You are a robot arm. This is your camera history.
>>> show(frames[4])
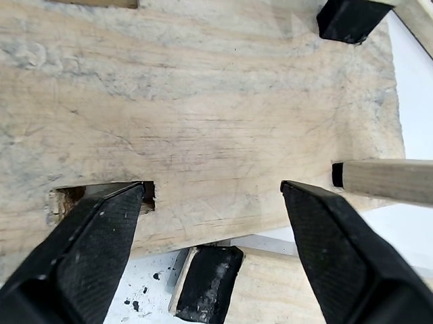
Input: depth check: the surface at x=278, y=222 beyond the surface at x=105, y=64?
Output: Yes
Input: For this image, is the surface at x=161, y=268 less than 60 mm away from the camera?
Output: No
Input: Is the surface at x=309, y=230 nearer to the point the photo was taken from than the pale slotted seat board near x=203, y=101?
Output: Yes
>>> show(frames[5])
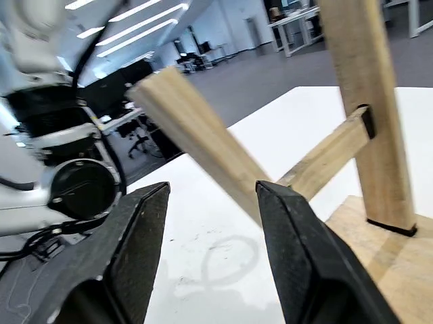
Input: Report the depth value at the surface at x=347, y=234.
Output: ~223 mm
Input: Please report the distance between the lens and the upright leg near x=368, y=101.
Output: ~156 mm
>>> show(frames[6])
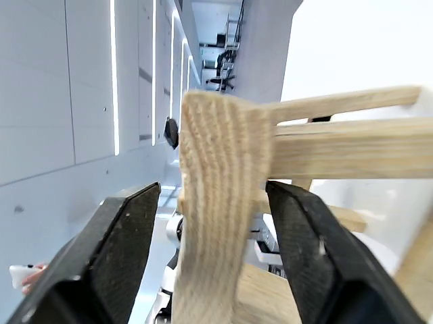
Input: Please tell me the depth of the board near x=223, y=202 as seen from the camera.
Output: ~91 mm
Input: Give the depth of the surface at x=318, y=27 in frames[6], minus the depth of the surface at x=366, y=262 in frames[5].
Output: 304 mm
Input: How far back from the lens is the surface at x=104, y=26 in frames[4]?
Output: ~103 mm
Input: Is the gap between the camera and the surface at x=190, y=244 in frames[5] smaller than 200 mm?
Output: No
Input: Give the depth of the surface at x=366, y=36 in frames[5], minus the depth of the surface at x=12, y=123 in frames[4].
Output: 46 mm
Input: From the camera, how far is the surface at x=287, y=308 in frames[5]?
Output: ~68 mm
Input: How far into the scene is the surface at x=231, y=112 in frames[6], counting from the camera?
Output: ~84 mm
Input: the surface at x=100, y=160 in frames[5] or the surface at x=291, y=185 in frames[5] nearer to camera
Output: The surface at x=291, y=185 in frames[5]
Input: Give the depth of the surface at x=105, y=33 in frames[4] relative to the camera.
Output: ~103 mm
